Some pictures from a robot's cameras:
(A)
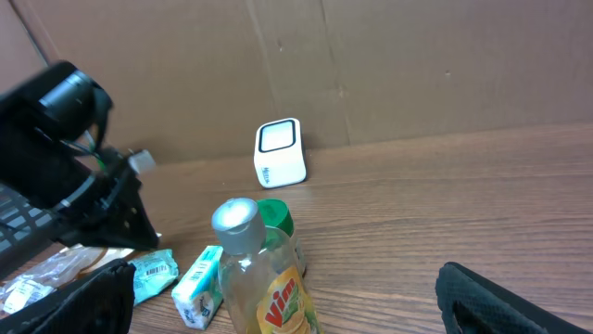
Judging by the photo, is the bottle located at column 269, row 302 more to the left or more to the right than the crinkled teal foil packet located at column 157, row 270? right
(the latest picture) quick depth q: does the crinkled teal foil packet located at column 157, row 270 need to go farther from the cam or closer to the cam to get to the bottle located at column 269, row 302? closer
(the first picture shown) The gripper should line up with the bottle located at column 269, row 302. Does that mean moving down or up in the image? down
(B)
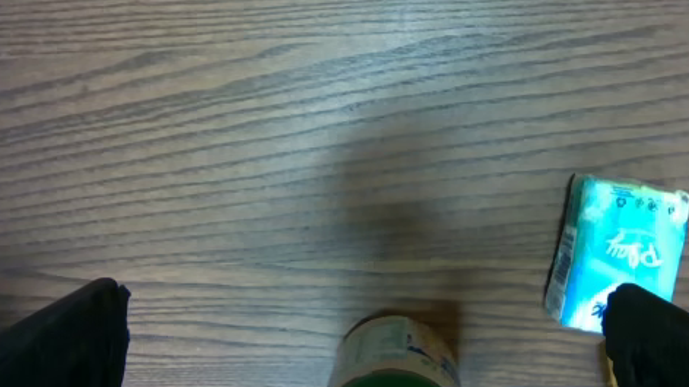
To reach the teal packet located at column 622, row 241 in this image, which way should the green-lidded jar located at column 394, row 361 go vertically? up
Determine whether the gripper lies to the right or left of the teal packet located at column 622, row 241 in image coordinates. left
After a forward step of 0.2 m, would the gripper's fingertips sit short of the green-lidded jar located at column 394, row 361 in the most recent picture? nope
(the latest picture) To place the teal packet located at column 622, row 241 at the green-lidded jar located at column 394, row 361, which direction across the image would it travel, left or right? left
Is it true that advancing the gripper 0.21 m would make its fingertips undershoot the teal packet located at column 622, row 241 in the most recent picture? nope
